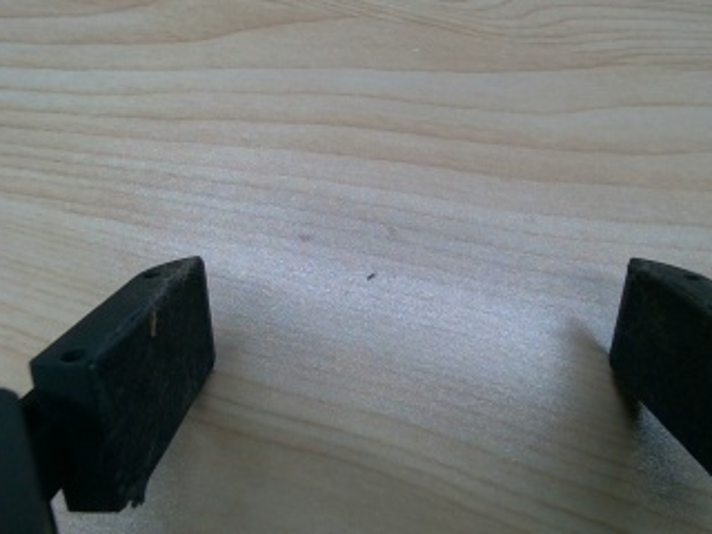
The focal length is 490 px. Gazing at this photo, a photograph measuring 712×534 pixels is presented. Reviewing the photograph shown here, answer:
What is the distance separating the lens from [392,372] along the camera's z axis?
3.87 inches

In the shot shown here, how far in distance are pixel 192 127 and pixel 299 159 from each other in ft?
0.10

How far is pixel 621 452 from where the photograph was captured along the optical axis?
0.09 m

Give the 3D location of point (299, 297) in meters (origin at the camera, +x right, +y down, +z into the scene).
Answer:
(-0.012, 0.007, 0.106)

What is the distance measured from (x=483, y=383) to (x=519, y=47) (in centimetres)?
10.0

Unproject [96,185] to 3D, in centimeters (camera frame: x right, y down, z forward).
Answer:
(-6.4, -2.0, 12.1)

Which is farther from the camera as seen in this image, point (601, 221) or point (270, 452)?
point (601, 221)

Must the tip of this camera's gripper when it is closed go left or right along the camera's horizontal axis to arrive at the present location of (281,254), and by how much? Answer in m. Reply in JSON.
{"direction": "left", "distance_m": 0.029}

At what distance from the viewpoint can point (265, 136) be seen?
127 mm

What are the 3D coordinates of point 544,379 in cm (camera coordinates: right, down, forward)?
(3.8, 2.3, 9.7)

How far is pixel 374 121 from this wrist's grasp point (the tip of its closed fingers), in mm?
49

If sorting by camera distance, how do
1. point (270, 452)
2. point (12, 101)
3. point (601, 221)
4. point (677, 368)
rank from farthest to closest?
point (12, 101), point (601, 221), point (270, 452), point (677, 368)

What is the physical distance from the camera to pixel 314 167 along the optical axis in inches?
4.81

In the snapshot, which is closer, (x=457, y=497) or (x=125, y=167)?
(x=457, y=497)

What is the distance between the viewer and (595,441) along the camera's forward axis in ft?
0.30

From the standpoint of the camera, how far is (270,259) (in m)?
0.11

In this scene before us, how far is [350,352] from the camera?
101mm

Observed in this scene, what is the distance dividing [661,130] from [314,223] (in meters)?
0.10

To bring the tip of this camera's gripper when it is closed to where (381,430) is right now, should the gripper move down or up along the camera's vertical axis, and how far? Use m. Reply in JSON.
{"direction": "down", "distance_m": 0.025}

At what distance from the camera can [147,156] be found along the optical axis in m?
0.12

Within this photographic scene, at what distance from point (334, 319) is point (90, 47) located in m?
0.11

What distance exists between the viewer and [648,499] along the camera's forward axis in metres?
0.09

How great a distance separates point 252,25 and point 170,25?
0.082 feet

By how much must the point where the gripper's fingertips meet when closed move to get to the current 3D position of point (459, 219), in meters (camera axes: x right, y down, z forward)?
(0.012, -0.018, 0.002)

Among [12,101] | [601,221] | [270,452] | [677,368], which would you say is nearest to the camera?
[677,368]

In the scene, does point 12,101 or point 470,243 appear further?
point 12,101

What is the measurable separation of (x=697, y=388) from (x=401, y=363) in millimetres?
51
